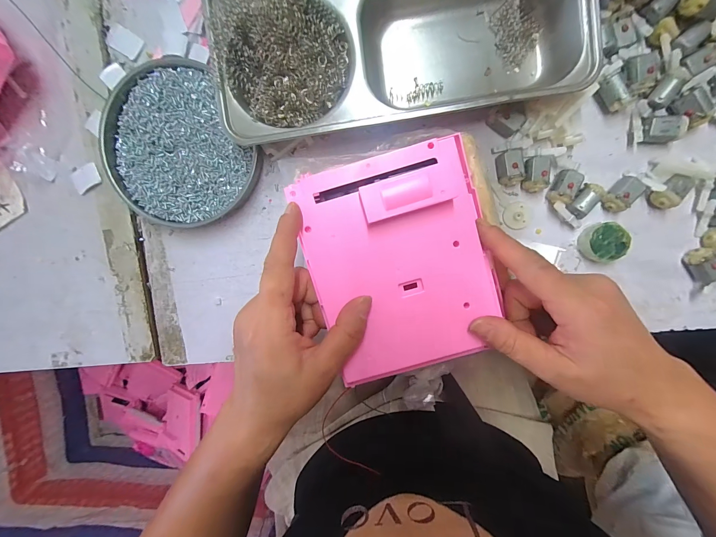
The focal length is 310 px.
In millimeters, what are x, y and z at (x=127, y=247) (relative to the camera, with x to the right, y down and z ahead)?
(-221, -20, 295)

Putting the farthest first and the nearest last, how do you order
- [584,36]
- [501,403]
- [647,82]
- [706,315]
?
[501,403] → [706,315] → [647,82] → [584,36]

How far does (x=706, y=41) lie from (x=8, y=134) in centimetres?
60.5

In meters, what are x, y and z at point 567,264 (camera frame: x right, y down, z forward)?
(0.189, -0.003, 0.278)

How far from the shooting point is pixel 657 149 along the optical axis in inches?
10.30

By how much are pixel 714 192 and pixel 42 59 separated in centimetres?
58.7

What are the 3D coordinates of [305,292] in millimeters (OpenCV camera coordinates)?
(-38, 18, 227)

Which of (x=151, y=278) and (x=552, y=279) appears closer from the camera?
(x=552, y=279)

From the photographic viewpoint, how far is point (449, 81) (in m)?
0.263

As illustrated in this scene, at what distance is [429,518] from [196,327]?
25.9 centimetres

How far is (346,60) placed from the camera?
0.240 metres

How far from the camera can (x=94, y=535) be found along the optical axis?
78.6 centimetres

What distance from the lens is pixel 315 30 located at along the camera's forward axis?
23.3cm

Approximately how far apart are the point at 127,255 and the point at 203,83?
0.571 feet

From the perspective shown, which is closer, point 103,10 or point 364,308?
point 364,308

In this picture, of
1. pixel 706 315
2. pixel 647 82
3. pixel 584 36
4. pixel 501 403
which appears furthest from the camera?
pixel 501 403

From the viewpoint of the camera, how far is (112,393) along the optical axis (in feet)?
3.114

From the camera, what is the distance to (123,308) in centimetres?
30.1

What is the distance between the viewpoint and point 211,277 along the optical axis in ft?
0.998

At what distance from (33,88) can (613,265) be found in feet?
1.804

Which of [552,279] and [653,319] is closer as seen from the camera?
[552,279]

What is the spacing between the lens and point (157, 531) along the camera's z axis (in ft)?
0.829

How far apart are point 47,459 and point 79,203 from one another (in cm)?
106.3
